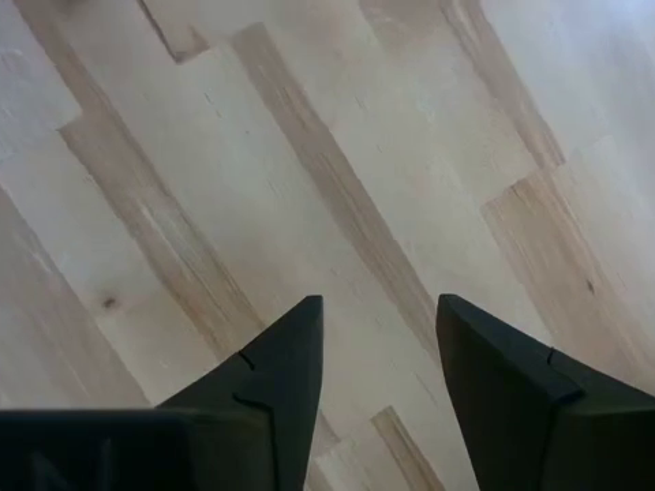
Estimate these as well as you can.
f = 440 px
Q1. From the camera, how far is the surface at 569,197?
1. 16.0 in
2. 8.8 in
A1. 2

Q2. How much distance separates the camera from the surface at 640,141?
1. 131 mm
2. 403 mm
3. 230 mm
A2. 3

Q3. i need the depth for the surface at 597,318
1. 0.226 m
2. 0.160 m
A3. 1

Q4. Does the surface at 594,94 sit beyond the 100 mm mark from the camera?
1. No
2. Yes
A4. 2

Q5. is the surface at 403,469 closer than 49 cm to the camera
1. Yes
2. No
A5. 1

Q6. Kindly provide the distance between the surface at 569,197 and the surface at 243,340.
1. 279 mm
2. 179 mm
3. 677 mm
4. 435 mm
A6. 2

